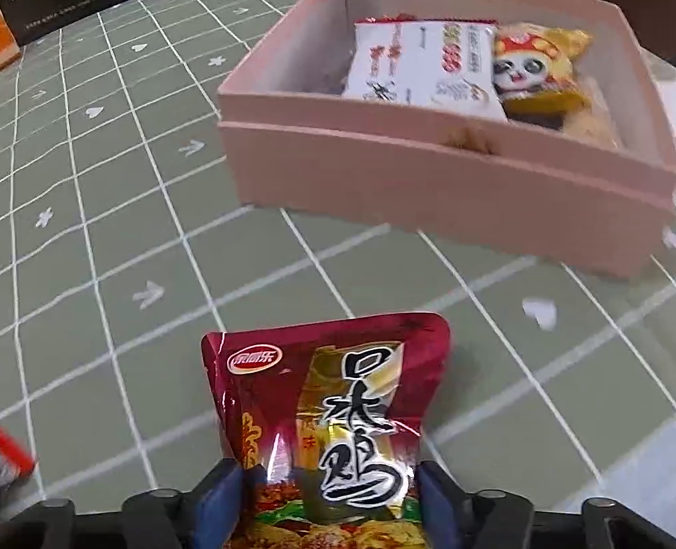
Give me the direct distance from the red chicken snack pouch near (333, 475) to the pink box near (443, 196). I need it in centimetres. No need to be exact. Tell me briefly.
Just about 13 centimetres.

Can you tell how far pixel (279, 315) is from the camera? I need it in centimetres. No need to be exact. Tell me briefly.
It's 21 centimetres away.

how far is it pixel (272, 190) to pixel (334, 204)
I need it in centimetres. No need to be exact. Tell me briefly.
3 centimetres or so.

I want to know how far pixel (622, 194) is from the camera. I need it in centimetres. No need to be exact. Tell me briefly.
Its depth is about 17 centimetres.

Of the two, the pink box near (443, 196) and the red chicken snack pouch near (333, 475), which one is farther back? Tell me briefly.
The pink box is deeper.

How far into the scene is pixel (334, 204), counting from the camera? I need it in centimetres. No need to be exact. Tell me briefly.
23 centimetres, roughly.

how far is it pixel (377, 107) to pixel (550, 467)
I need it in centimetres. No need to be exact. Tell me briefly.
That's roughly 15 centimetres.

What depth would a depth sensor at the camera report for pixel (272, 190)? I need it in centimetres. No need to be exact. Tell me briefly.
The camera is 23 centimetres from pixel (272, 190).

